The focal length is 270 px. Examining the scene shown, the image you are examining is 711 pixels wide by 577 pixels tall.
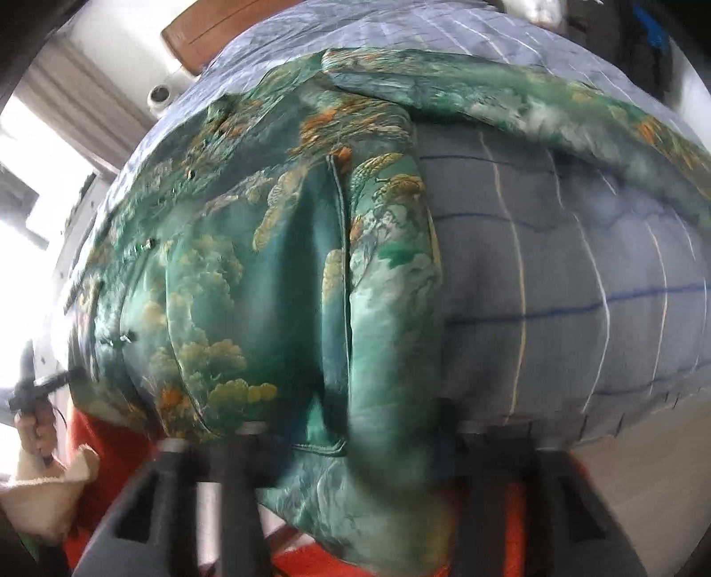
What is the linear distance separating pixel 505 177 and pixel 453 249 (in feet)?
0.213

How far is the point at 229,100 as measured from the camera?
0.320 meters

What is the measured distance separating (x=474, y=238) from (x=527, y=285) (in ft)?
0.116

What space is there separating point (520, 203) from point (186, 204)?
261 millimetres

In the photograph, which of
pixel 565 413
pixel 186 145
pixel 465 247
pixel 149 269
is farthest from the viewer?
pixel 186 145

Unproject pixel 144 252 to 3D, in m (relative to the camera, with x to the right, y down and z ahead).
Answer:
(-0.210, -0.050, 0.205)

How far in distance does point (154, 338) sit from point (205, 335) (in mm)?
58

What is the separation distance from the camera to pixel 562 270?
0.348 ft

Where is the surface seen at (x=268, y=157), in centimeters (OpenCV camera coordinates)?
(-6.7, -10.9, 17.6)

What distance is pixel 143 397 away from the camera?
151 mm

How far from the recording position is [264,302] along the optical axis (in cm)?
11.9

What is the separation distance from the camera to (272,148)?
7.07 inches

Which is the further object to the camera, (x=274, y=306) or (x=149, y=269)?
(x=149, y=269)

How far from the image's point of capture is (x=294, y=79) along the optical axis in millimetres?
254

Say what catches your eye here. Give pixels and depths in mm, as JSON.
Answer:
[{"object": "cloth", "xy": [276, 289], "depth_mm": 118}]

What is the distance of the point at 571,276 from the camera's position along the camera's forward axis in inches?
4.07

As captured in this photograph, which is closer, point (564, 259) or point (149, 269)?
point (564, 259)

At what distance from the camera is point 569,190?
12.1cm
